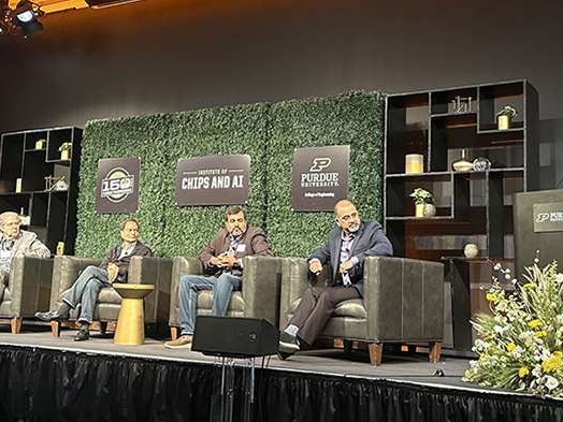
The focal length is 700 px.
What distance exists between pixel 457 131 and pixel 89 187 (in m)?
3.87

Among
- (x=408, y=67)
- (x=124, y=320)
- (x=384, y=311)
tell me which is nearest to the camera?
(x=384, y=311)

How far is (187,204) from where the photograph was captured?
676cm

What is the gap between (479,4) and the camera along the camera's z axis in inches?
230

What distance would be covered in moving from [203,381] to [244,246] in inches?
79.8

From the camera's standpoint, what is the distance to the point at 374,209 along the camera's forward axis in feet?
18.7

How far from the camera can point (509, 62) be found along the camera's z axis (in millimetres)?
5664

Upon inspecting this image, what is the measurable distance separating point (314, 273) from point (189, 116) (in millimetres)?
2759

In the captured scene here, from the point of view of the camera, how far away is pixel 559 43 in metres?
5.47

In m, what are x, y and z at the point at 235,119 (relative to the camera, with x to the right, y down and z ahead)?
(-0.43, -0.86, 6.61)

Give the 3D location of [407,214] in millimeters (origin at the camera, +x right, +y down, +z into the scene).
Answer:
(1057, 28, 5841)

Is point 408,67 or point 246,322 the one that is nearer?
point 246,322

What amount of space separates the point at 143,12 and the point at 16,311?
12.0 feet

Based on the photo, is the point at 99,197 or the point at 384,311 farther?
the point at 99,197

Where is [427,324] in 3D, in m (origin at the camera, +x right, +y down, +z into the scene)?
(0.96, 0.75, 4.59)

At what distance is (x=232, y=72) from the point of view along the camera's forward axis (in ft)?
23.1

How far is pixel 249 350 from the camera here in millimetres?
3086

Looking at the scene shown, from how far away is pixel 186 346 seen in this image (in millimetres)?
4978

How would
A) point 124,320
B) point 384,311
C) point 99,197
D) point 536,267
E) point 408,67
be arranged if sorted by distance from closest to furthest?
point 536,267, point 384,311, point 124,320, point 408,67, point 99,197

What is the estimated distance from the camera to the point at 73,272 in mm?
5816

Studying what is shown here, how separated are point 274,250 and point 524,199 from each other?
316cm

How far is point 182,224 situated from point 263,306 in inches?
87.9

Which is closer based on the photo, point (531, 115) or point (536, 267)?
point (536, 267)
